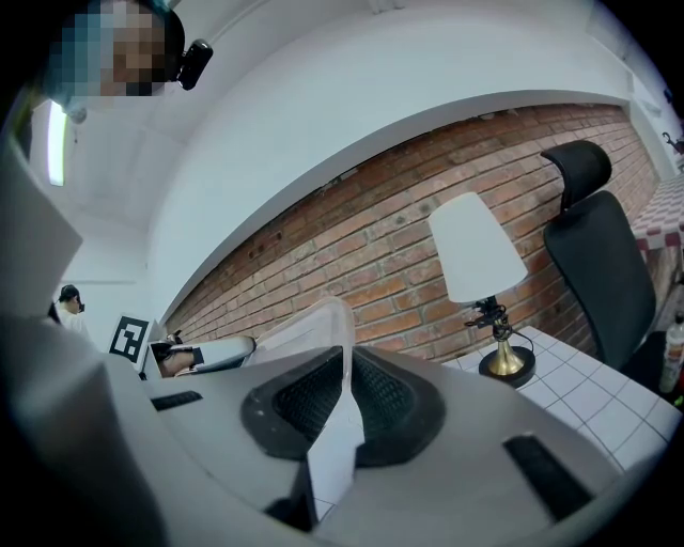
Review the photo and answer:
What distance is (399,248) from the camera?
47.9 centimetres

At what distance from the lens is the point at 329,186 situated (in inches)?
22.24

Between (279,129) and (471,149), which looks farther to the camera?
(279,129)

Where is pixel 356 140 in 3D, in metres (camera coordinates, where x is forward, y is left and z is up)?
(0.384, -0.029, 0.365)

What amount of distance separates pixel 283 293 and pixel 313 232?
0.275m

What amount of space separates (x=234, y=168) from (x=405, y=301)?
89.3 centimetres

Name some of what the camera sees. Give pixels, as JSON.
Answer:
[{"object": "film", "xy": [321, 331]}]

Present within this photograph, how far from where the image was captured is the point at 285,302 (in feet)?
2.055

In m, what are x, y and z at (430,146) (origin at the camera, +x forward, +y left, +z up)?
(0.438, -0.288, 0.422)

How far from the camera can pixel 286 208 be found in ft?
2.079

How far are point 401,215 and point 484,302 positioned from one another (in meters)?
0.337

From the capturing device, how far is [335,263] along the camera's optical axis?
1.814 feet

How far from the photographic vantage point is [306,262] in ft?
1.950

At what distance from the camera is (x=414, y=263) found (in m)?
0.463

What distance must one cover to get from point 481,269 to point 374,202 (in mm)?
388

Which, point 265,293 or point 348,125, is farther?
point 265,293

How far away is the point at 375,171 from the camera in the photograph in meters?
0.505
